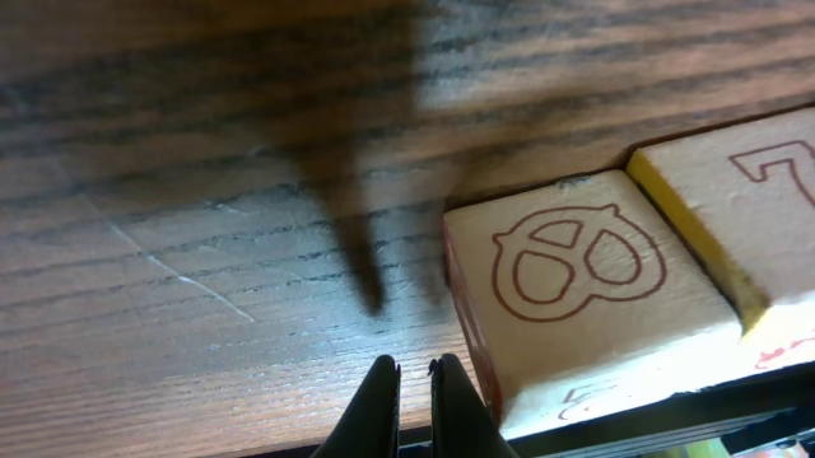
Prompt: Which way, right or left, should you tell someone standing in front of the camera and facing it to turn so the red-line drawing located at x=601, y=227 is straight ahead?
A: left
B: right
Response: A

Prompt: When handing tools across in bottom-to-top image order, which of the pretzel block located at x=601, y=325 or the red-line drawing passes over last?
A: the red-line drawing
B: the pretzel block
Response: A

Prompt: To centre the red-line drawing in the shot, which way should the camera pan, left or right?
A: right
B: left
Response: A

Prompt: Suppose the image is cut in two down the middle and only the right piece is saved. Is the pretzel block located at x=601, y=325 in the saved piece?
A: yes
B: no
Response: A

